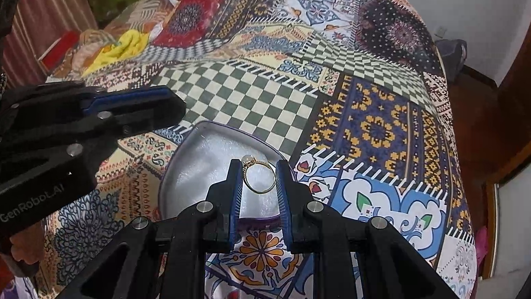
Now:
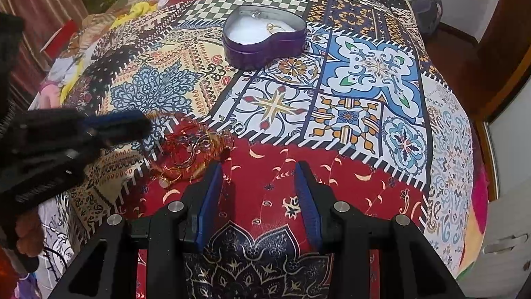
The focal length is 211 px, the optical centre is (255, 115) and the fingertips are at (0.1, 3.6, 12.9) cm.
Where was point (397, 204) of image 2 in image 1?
out of view
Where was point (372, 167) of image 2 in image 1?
out of view
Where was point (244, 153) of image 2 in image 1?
out of view
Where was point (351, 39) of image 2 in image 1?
[369, 184]
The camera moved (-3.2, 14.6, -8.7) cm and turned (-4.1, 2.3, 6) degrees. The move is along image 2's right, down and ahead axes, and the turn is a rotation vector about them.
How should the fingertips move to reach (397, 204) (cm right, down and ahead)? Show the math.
Same point in image 1: out of view, so can't triangulate
Estimated depth ≈ 11.9 cm
Right of the camera ≈ 10.4 cm
Down from the camera ≈ 6.6 cm
Offset = (right, down, depth) - fingertips = (10.4, 6.6, 11.9) - (0.1, 3.6, 12.9) = (10.3, 3.0, -1.0) cm
Would closing now pinch that exact spot? no
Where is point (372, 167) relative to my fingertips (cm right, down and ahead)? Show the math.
Same point in image 1: out of view, so can't triangulate
Estimated depth ≈ 13.2 cm
Right of the camera ≈ 8.4 cm
Down from the camera ≈ 3.8 cm
Offset = (right, down, depth) - fingertips = (8.4, 3.8, 13.2) - (0.1, 3.6, 12.9) = (8.3, 0.2, 0.3) cm
Would closing now pinch that exact spot? no
